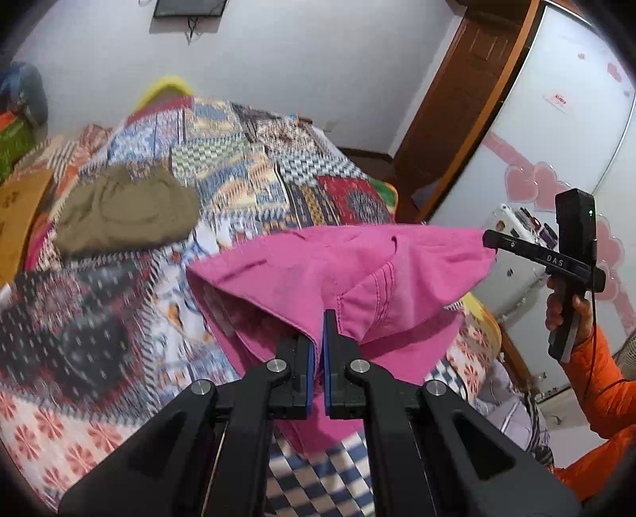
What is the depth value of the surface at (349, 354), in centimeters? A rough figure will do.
~9 cm
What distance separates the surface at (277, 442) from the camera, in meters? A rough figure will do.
~0.14 m
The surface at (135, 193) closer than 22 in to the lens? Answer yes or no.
Yes
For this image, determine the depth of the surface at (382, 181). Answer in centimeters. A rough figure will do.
~201 cm
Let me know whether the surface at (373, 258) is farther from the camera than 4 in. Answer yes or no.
Yes
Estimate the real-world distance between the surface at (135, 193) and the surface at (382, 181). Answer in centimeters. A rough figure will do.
~197 cm
